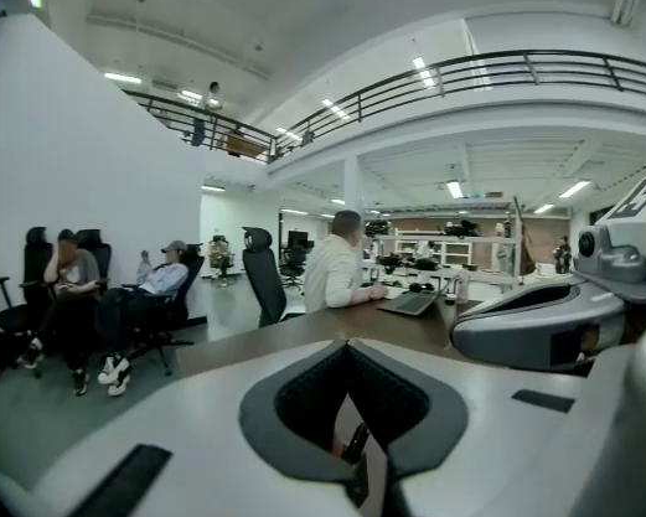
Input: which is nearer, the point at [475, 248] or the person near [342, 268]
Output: person near [342, 268]
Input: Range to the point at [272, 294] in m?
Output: 1.23
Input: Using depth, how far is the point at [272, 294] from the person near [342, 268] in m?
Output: 0.56
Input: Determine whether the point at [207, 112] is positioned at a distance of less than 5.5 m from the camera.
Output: Yes.
